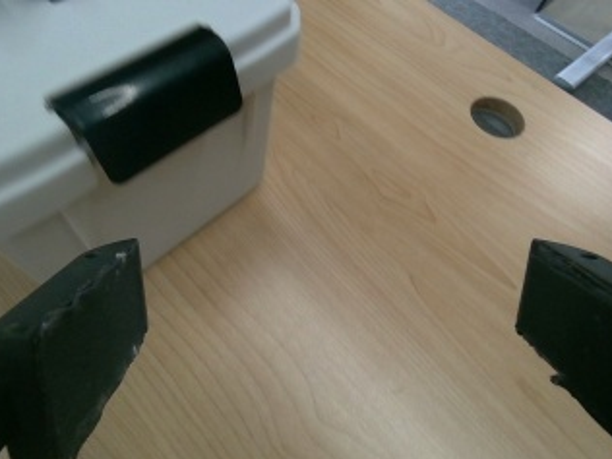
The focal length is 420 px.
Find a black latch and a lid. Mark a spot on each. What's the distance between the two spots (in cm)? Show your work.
Black latch: at (146, 103), depth ≈ 15.8 cm
Lid: at (0, 124), depth ≈ 14.5 cm
Offset across the image ≈ 4.7 cm
Depth offset = 15.8 - 14.5 = 1.3 cm
Distance = sqrt(offset across the image^2 + depth offset^2) = sqrt(4.7^2 + 1.3^2) = 4.9 cm
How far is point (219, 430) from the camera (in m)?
0.232
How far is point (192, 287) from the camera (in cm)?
26.9
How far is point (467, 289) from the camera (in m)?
0.286
